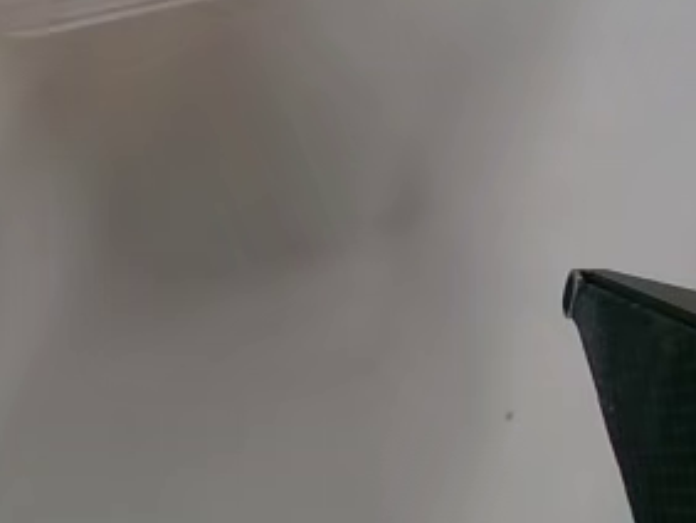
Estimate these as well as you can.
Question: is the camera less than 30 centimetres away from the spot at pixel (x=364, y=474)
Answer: yes

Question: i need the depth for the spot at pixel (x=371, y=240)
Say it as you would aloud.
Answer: eighteen centimetres

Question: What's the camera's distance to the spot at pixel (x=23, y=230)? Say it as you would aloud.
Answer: sixteen centimetres

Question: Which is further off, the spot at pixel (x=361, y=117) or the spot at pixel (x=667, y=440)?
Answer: the spot at pixel (x=361, y=117)

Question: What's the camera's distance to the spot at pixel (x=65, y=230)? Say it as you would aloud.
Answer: sixteen centimetres

